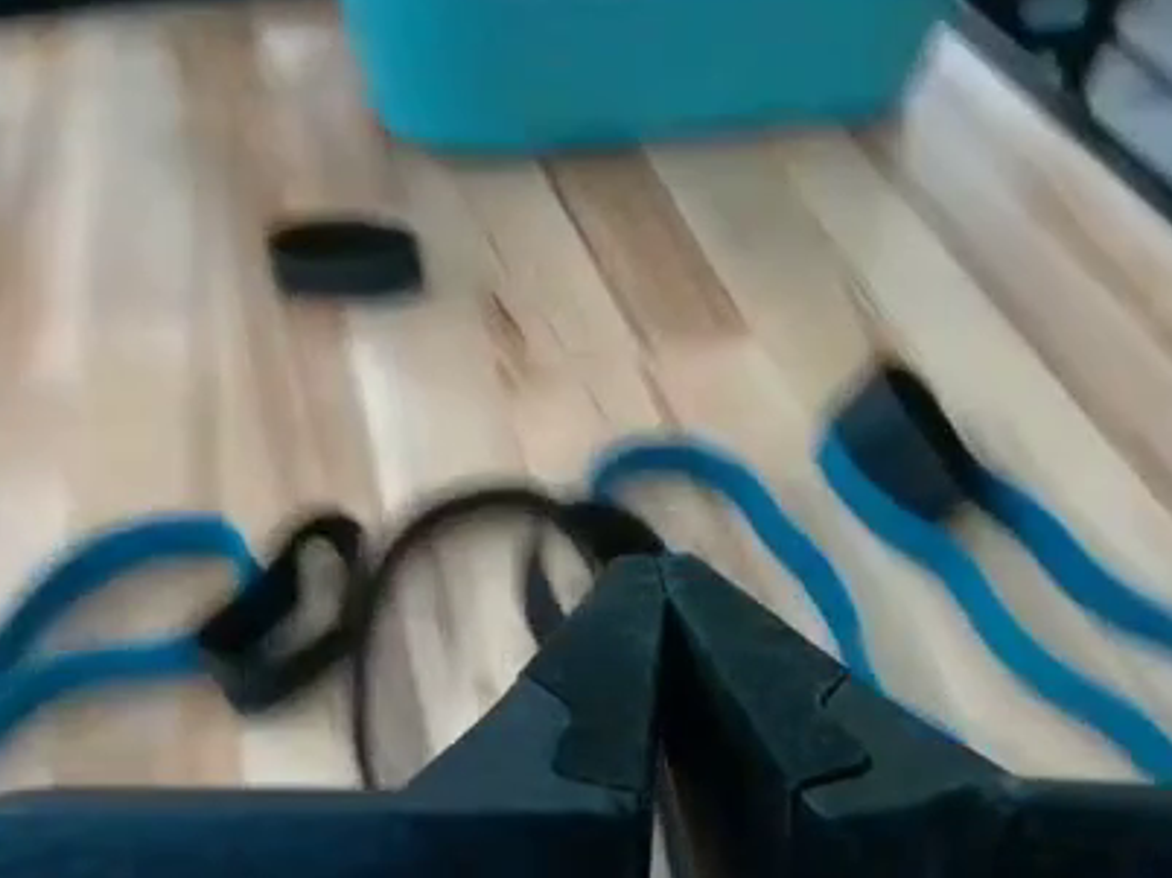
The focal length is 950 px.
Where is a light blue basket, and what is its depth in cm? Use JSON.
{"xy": [613, 53], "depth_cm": 35.1}
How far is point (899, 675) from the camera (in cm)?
24.0
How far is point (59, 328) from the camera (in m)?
0.320
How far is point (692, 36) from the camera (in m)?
0.353
